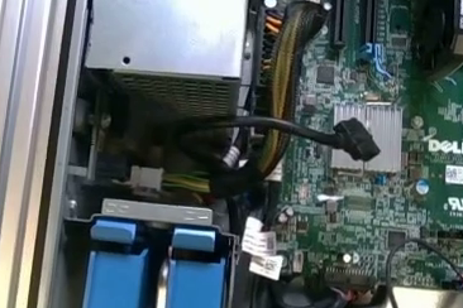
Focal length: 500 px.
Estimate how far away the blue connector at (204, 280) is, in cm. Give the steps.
Physical size ~ 2.2 cm
Edge pixels: (168, 277), (225, 282)
Apparent size = sqrt((225 - 168)**2 + (282 - 277)**2) = 57 px
Depth = focal length * physical size / apparent size = 500 * 2.2 / 57 = 19.3 cm
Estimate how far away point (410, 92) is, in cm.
33.4
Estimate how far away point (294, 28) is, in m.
0.260
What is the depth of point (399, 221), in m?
0.324
